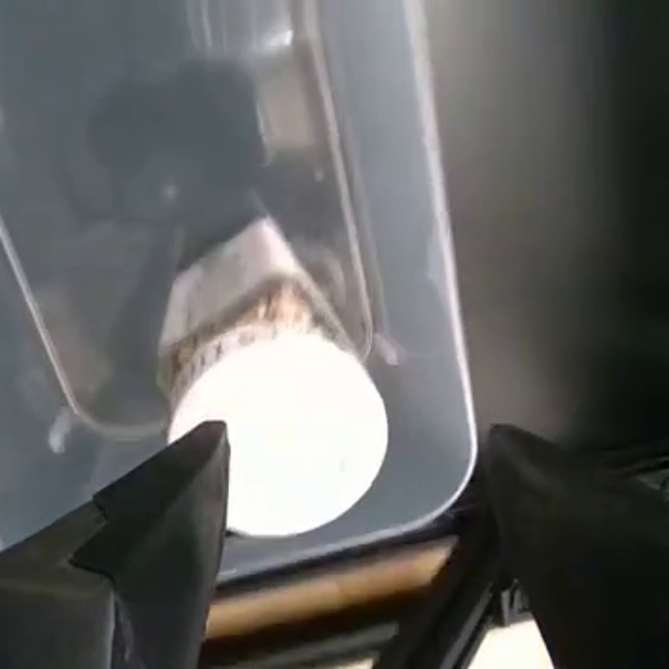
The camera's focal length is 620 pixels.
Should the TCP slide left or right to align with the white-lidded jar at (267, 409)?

Left.

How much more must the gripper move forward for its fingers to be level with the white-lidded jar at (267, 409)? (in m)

0.035 metres.

